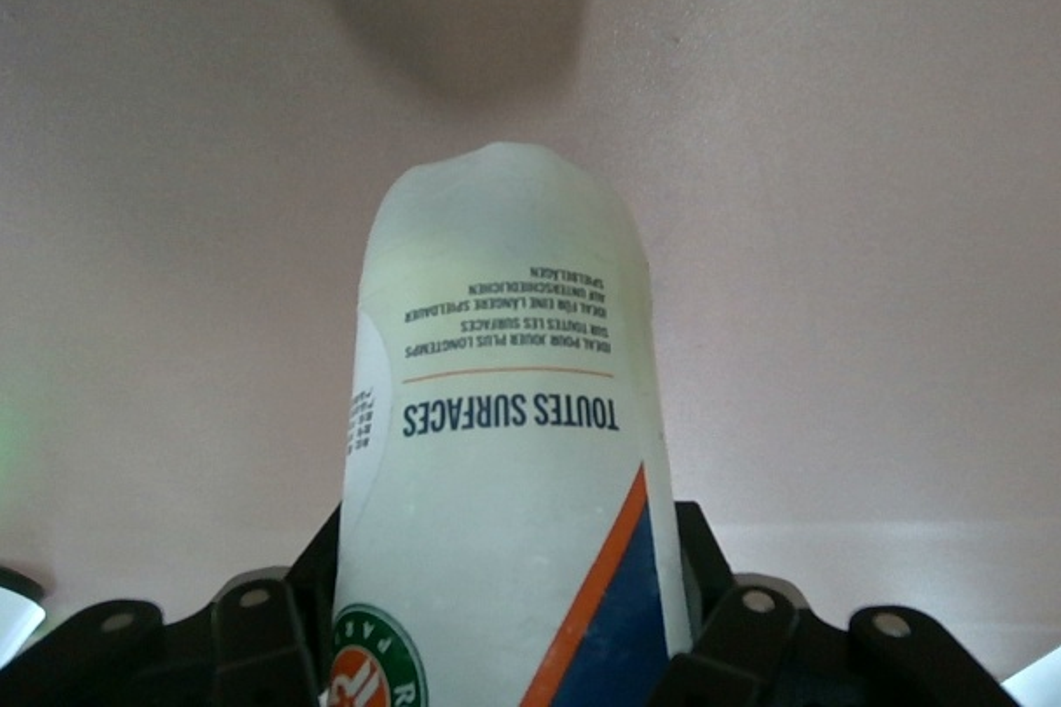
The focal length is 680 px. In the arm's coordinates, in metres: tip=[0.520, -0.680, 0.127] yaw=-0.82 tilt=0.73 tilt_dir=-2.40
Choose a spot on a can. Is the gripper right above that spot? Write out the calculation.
Can: pixel (506, 461)
Going straight down, the gripper lands at: (535, 199)
Gap right in the image ≈ 0.002 m
Gap up in the image ≈ 0.056 m (measured parallel to the ground, though from here the point appears below the landing spot)
Image right, in the arm's axes = (cos(yaw), sin(yaw)) = (cos(-0.82), sin(-0.82)) = (0.682, -0.731)
Image up, in the arm's axes = (-sin(yaw), cos(yaw)) = (0.731, 0.682)
Move = gap right × image right + gap up × image up = 0.002 × (0.682, -0.731) + 0.056 × (0.731, 0.682) = (0.042, 0.037) m
Goal = tip + move = (0.520, -0.680) + (0.042, 0.037) = (0.562, -0.643) m
Length of the move = √(0.042² + 0.037²) = 0.056 m
Lined up (within 0.02 m)? 0.056 ≥ 0.02, so no
